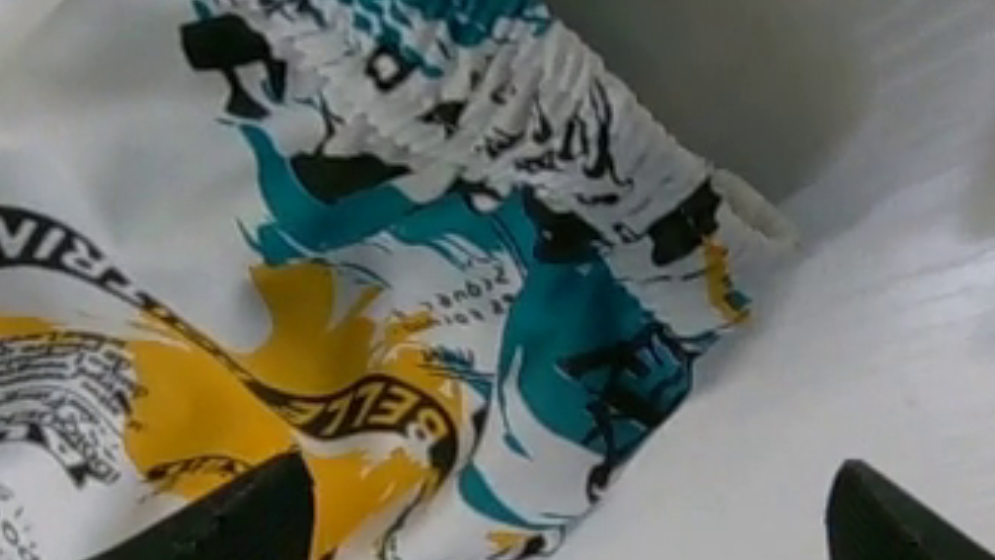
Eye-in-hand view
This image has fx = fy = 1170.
Would turning the camera right swing it away from or toward the printed cloth near (108, 155)?

Away from.

If the printed cloth near (108, 155) were pushed to the right in the image, would it end up nearer the photo's centre?

Yes.

